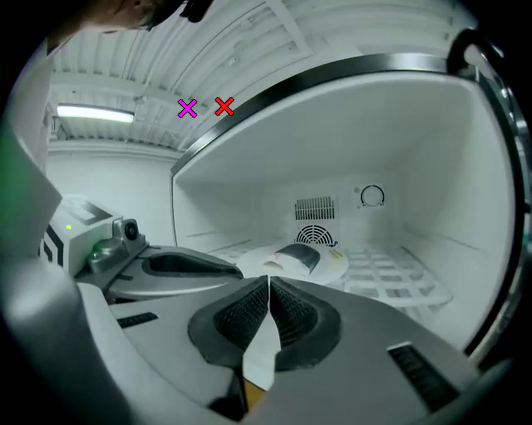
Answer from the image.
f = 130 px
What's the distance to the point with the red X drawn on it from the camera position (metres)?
1.71
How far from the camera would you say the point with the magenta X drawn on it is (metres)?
1.50
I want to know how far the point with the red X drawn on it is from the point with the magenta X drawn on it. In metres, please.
0.62
